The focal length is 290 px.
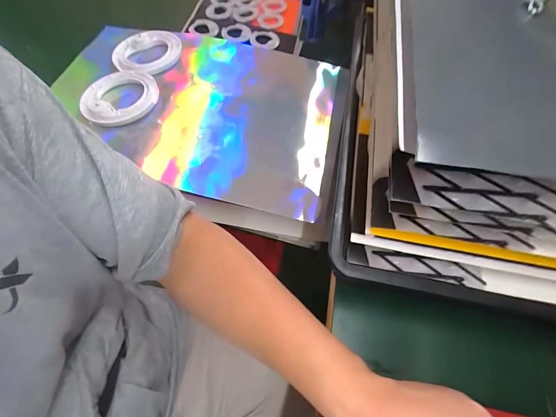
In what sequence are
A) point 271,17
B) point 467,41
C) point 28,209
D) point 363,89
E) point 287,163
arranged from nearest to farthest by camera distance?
point 28,209 < point 467,41 < point 363,89 < point 287,163 < point 271,17

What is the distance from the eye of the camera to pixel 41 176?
0.19m

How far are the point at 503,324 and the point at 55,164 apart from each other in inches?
19.01

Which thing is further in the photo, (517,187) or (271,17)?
(271,17)

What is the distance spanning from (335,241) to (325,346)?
4.93 inches

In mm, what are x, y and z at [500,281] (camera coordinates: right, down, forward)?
(249, 81, 328)

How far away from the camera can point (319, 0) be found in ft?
5.02

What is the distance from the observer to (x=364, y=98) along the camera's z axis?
42.6 cm

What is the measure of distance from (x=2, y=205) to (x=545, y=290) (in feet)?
1.60

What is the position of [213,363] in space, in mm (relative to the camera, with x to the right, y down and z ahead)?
(-113, 271, 512)

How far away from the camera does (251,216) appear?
507mm

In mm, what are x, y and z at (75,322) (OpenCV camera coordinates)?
(-183, 103, 265)

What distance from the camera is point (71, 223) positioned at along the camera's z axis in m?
0.22

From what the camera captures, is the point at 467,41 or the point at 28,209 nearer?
the point at 28,209

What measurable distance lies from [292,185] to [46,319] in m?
0.35

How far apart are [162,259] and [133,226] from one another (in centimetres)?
5.2

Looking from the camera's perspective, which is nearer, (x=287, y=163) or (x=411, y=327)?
(x=411, y=327)

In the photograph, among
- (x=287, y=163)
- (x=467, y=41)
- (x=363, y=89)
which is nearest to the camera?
(x=467, y=41)

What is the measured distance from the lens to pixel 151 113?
50.6 cm

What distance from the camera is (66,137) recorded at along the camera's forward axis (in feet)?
0.69

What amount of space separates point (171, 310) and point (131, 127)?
1.025 feet

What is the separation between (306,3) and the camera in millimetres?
1616

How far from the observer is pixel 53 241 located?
0.690 feet
